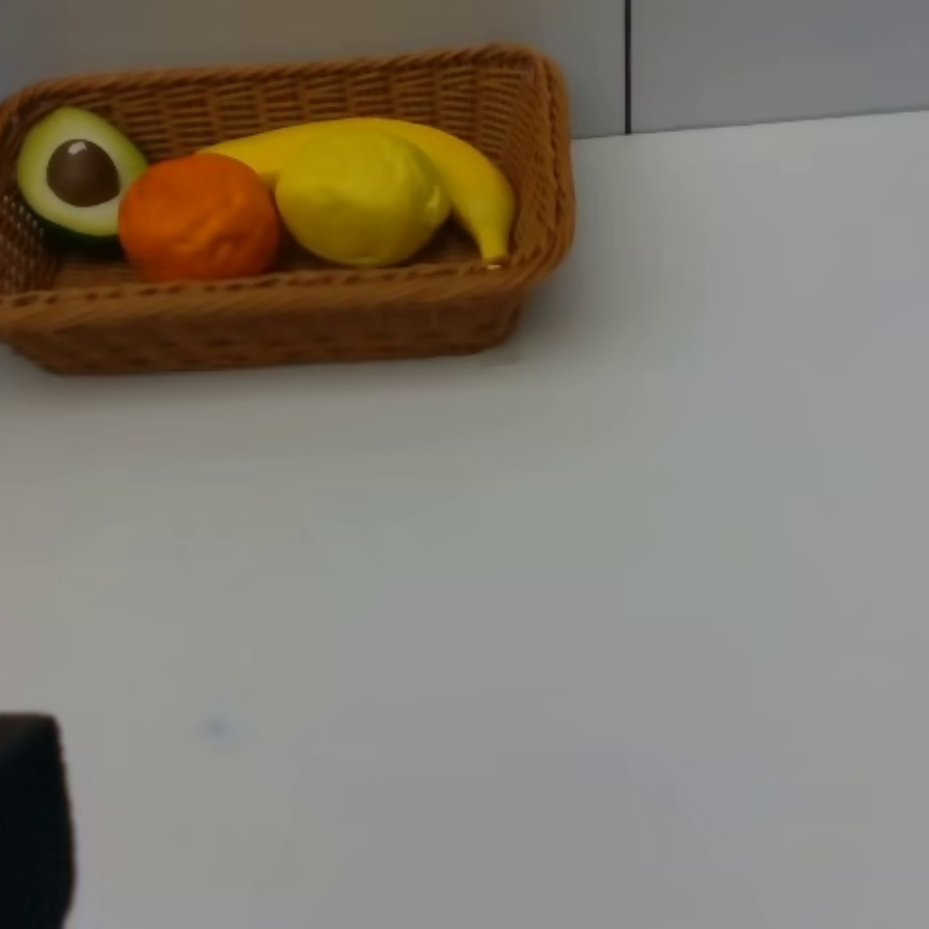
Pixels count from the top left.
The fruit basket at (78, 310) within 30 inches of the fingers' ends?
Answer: Yes
